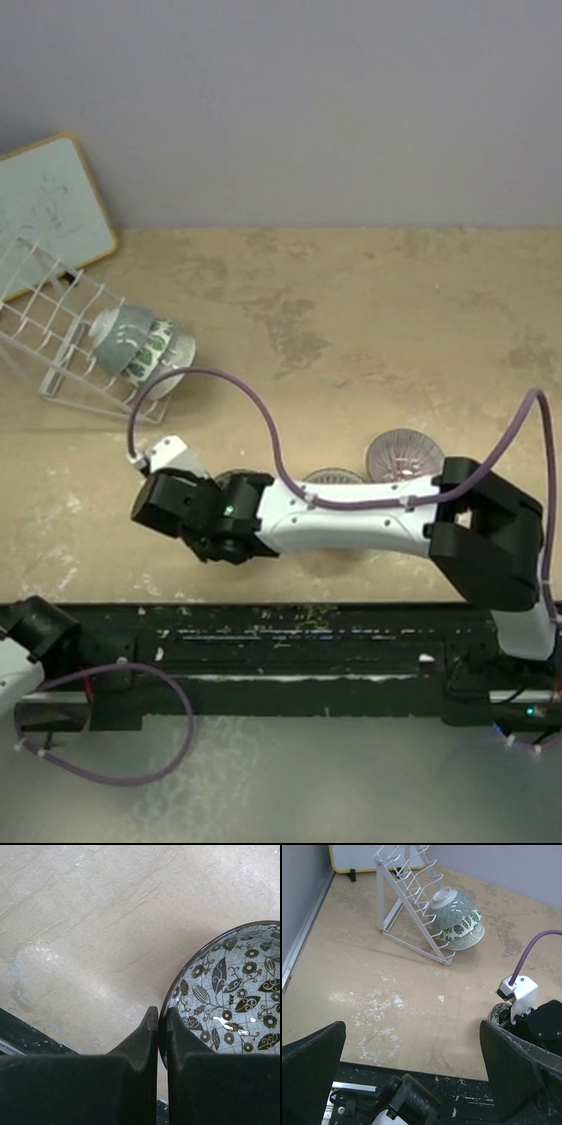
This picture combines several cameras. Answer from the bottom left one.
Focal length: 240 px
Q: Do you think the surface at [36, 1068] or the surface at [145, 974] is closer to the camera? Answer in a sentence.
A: Pretty sure it's the surface at [36, 1068].
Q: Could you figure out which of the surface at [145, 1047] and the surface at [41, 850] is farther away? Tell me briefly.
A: Farther: the surface at [41, 850]
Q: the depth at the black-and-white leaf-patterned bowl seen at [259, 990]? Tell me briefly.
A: Maybe 0.17 m.
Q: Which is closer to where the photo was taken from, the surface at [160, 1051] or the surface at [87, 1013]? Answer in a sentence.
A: The surface at [160, 1051] is nearer the lens.
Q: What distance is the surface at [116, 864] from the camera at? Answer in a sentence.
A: I'd estimate 0.17 m.
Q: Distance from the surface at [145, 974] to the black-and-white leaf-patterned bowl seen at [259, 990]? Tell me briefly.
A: Best guess: 0.09 m.
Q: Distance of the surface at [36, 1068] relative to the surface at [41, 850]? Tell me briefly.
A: About 0.17 m.
